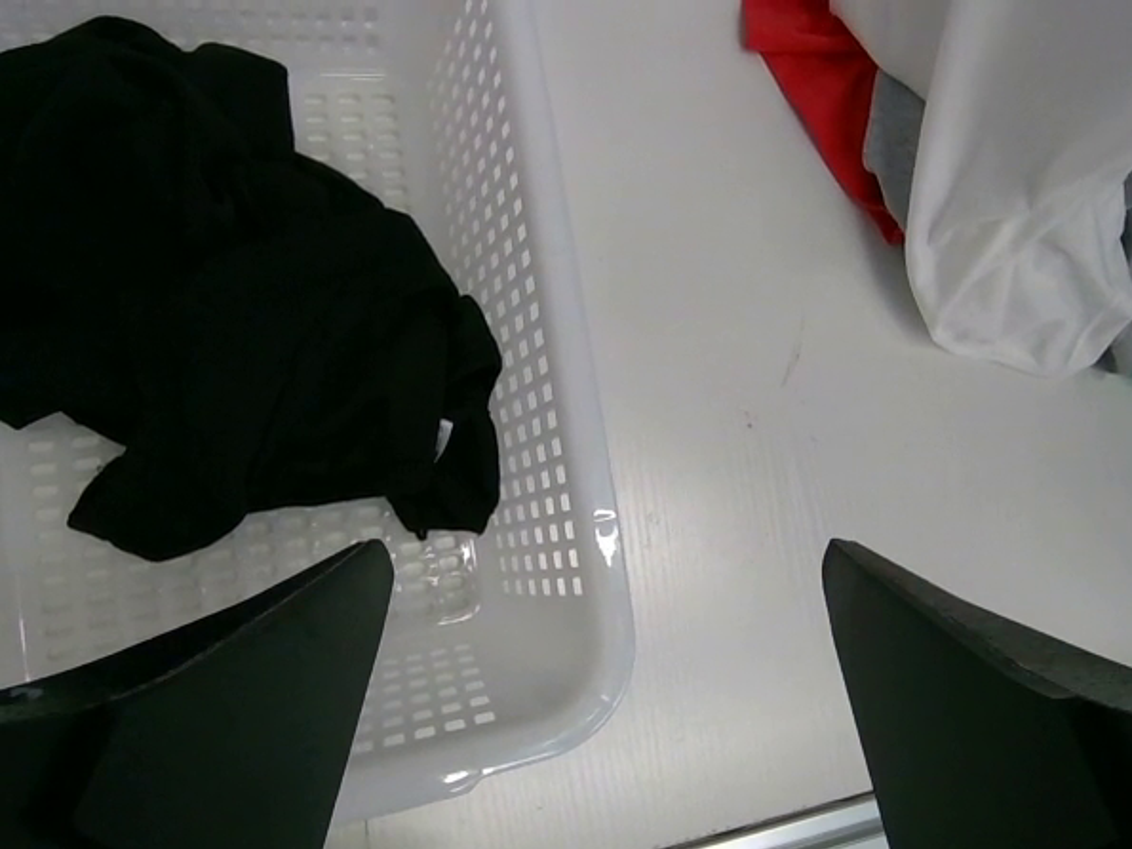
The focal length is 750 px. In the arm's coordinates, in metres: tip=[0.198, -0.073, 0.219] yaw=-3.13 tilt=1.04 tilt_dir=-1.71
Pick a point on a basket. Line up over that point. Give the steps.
Basket: at (505, 661)
Where the gripper would land: (506, 562)
Error right in the picture ~ -0.002 m
Error up in the picture ~ -0.039 m
Picture right, in the arm's axes = (cos(yaw), sin(yaw)) = (cos(-3.13), sin(-3.13)) = (-1.000, -0.012)
Picture up, in the arm's axes = (-sin(yaw), cos(yaw)) = (0.012, -1.000)
Move = error right * picture right + error up * picture up = -0.002 * (-1.000, -0.012) + (-0.039) * (0.012, -1.000) = (0.002, 0.039) m
New position = tip + move = (0.198, -0.073) + (0.002, 0.039) = (0.200, -0.034) m
Length of the move = sqrt(0.002**2 + 0.039**2) = 0.039 m
Lined up to begin with (within 0.02 m)? 0.039 >= 0.02, so no
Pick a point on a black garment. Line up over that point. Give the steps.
Black garment: at (225, 309)
Where the gripper would land: (506, 562)
Error right in the picture ~ -0.106 m
Error up in the picture ~ 0.088 m
Picture right, in the arm's axes = (cos(yaw), sin(yaw)) = (cos(-3.13), sin(-3.13)) = (-1.000, -0.012)
Picture up, in the arm's axes = (-sin(yaw), cos(yaw)) = (0.012, -1.000)
Move = error right * picture right + error up * picture up = -0.106 * (-1.000, -0.012) + 0.088 * (0.012, -1.000) = (0.107, -0.087) m
New position = tip + move = (0.198, -0.073) + (0.107, -0.087) = (0.305, -0.160) m
Length of the move = sqrt(0.107**2 + (-0.087)**2) = 0.138 m
Lined up to begin with (within 0.02 m)? 0.138 >= 0.02, so no
